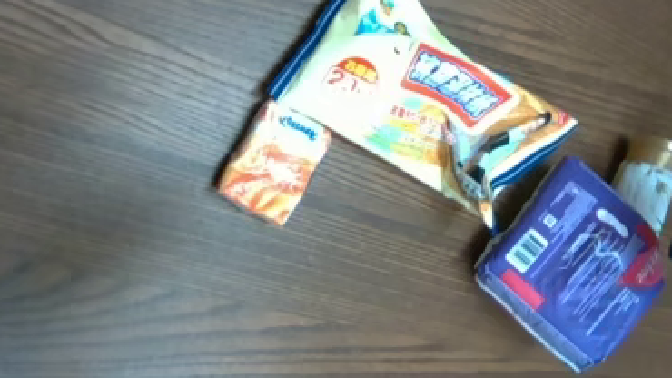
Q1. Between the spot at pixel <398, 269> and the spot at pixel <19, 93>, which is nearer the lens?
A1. the spot at pixel <19, 93>

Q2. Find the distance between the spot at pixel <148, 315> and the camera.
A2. 41 cm

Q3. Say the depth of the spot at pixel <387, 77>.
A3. 43 cm

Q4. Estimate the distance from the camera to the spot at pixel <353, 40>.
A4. 41 cm

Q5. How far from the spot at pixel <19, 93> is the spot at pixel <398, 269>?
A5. 29 cm

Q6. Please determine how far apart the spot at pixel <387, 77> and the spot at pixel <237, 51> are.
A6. 11 cm

